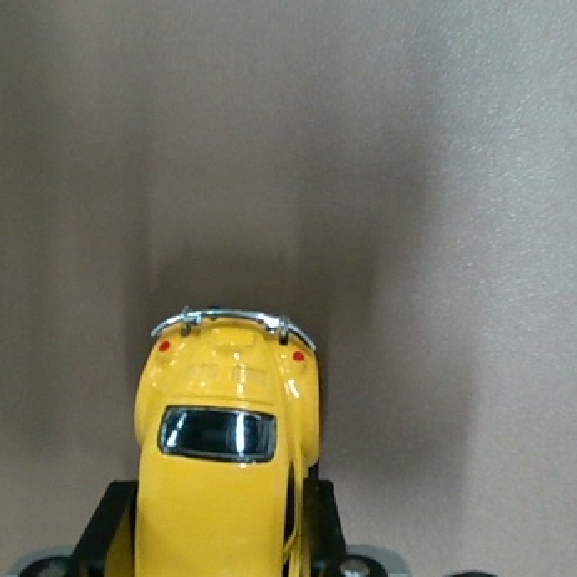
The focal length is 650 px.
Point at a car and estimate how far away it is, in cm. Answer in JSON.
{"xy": [226, 398], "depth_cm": 14.5}
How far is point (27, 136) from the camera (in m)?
0.166
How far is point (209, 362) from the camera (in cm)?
14.8
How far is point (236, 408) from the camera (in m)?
0.144
